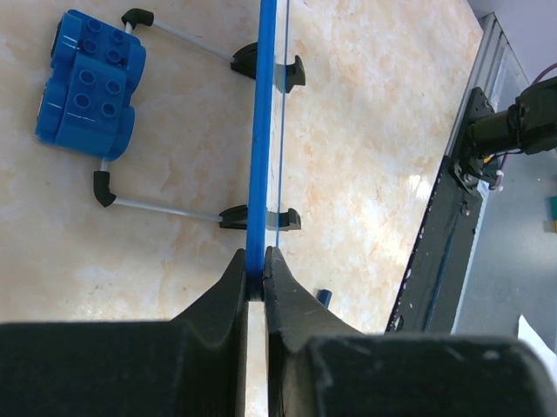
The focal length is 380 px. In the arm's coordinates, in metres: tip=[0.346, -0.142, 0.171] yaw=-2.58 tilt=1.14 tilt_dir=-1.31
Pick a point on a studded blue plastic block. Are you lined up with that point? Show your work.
Studded blue plastic block: at (86, 116)
Going straight down, the gripper lands at: (142, 266)
Offset right in the picture ≈ -0.052 m
Offset up in the picture ≈ 0.092 m
Picture right, in the arm's axes = (cos(yaw), sin(yaw)) = (cos(-2.58), sin(-2.58)) = (-0.846, -0.533)
Picture up, in the arm's axes = (-sin(yaw), cos(yaw)) = (0.533, -0.846)
Move = offset right × picture right + offset up × picture up = -0.052 × (-0.846, -0.533) + 0.092 × (0.533, -0.846) = (0.093, -0.050) m
New position = tip + move = (0.346, -0.142) + (0.093, -0.050) = (0.439, -0.192) m
Distance to move = √(0.093² + (-0.050)²) = 0.106 m
Lined up (within 0.02 m)? 0.106 ≥ 0.02, so no
